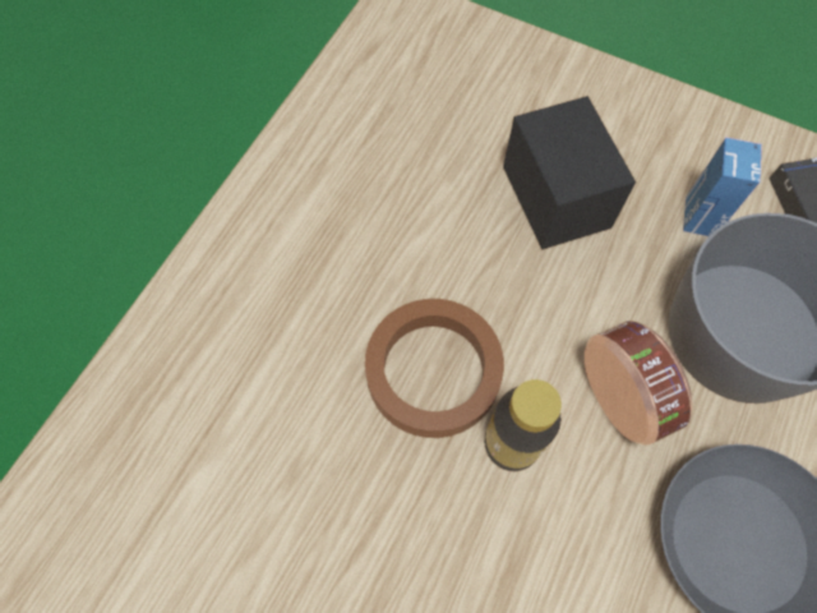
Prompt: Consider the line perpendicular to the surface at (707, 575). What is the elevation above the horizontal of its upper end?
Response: 90 degrees

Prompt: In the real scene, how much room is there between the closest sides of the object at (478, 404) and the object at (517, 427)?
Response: 7 mm

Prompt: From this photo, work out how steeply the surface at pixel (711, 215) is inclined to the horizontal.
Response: 90 degrees

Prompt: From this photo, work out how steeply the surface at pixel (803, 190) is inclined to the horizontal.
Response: 1 degree

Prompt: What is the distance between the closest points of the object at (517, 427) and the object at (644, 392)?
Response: 52 mm

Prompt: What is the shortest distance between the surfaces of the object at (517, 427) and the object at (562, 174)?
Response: 145 mm

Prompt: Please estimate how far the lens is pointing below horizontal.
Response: 66 degrees

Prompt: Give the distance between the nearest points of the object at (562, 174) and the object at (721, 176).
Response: 60 mm

